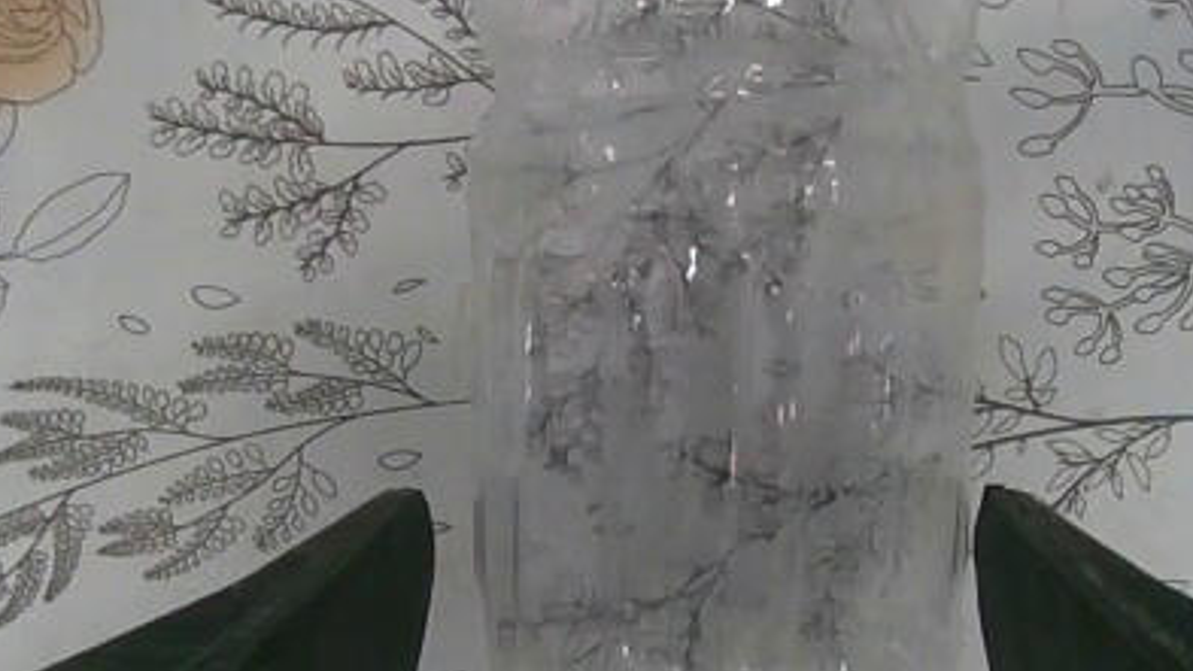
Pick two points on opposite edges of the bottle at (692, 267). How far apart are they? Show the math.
Physical span: about 7.7 cm
Endpoints: (475, 267), (978, 267)
Span in the image = 978 - 475 = 503 px
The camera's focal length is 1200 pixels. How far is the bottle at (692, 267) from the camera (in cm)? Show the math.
Distance = focal length * physical span / span in the image = 1200 * 7.7 / 503 = 18.4 cm
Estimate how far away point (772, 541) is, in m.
0.186
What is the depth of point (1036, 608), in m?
0.125
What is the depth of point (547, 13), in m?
0.176
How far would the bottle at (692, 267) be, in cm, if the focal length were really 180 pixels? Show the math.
Distance = focal length * physical span / span in the image = 180 * 7.7 / 503 = 2.8 cm
